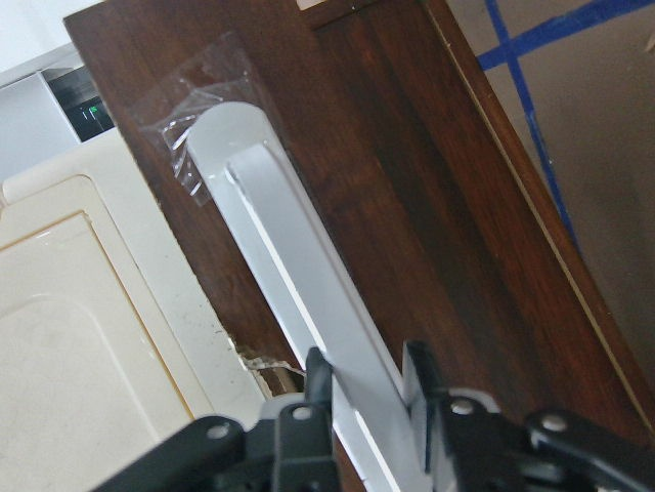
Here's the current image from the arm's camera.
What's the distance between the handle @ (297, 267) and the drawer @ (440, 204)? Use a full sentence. distance from the handle @ (297, 267) to the drawer @ (440, 204) is roughly 16.3 centimetres
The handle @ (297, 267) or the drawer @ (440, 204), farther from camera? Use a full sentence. As for the handle @ (297, 267) and the drawer @ (440, 204), the farther away is the drawer.
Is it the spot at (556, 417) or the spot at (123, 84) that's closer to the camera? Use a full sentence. In this photo, of the spot at (556, 417) and the spot at (123, 84), the one closer to the camera is the spot at (556, 417).
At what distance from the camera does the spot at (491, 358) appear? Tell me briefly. The spot at (491, 358) is at a depth of 28.4 centimetres.
